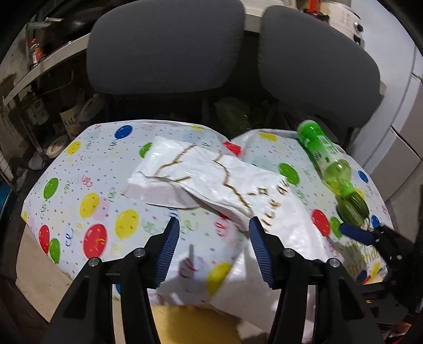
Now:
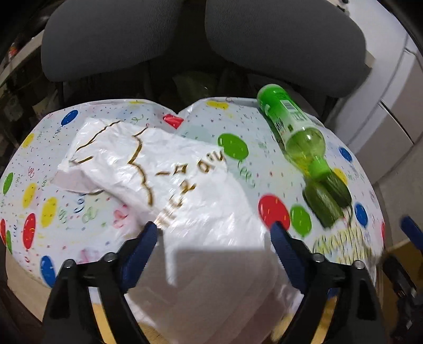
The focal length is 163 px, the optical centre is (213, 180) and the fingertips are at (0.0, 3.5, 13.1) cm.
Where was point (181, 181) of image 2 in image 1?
[268, 201]
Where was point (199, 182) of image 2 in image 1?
[281, 201]
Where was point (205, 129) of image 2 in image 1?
[267, 159]
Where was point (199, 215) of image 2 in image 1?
[286, 224]
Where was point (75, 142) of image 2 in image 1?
[150, 159]
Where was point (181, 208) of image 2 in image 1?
[273, 220]
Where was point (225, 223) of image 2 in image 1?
[300, 230]
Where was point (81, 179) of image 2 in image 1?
[173, 195]
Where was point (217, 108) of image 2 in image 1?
[269, 140]
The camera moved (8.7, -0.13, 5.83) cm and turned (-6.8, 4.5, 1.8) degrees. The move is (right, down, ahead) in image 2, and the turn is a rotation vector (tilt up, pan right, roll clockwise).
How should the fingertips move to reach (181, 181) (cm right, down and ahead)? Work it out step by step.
Match in image 1: (268, 201)
Lens distortion: small
Without the rotation = (268, 201) rotated by (6.8, -4.5, -1.8) degrees = (254, 180)
Disparity in x = 254 − 181 = 73 px
Pixels from centre = 254 − 213 = 41 px
Depth = (focal length × move right − pixels from centre × move ahead) / disparity = (163 × 8.7 − 41 × 5.83) / 73 = (1418.1 − 239.03) / 73 = 1179.07 / 73 = 16.2 cm
Right of the camera = (x − centre x) × depth / focal length = (181 − 213) × 16.2 / 163 = -3.2 cm
Down from the camera = (y − centre y) × depth / focal length = (181 − 180) × 16.2 / 163 = 0.1 cm
From the fingertips = (right, down, depth) − fingertips = (-3.2, 0.1, 16.2) − (0.0, 3.5, 13.1) = (-3.2, -3.4, 3.1) cm
Between the fingers? no
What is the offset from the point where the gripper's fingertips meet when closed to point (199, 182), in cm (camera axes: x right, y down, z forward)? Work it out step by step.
Match in image 1: (281, 201)
Lens distortion: too large to triangulate
Depth by eye ≈ 15.4 cm
Right of the camera = (x − centre x) × depth / focal length = (199 − 213) × 15.4 / 163 = -1.3 cm
Down from the camera = (y − centre y) × depth / focal length = (182 − 180) × 15.4 / 163 = 0.2 cm
From the fingertips = (right, down, depth) − fingertips = (-1.3, 0.2, 15.4) − (0.0, 3.5, 13.1) = (-1.3, -3.3, 2.3) cm
Between the fingers? no
